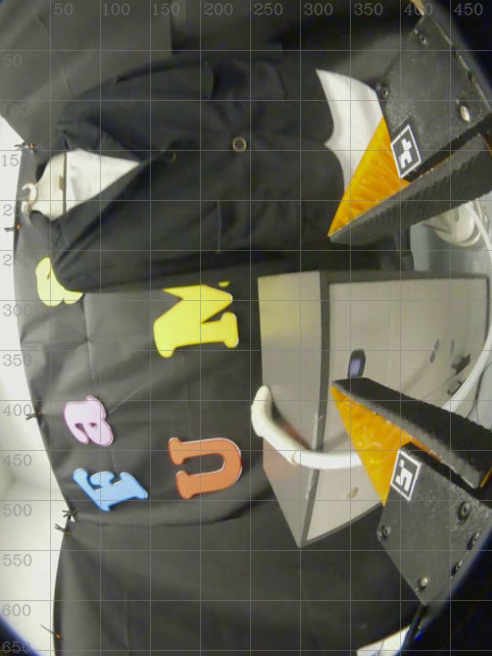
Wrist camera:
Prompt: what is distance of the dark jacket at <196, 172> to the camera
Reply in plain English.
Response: Its depth is about 385 mm.

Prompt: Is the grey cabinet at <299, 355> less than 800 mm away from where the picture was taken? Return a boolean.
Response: True

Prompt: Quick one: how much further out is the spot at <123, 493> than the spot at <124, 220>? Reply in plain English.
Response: It's 507 mm farther away.

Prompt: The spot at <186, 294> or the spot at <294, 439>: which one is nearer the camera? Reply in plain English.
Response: The spot at <294, 439>, I think.

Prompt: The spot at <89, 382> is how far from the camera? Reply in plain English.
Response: That's 825 mm.

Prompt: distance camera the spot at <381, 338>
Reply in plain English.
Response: It's 402 mm away.

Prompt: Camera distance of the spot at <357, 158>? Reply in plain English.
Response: It's 394 mm away.

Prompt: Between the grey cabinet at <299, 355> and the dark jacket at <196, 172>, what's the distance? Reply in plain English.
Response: About 349 mm apart.

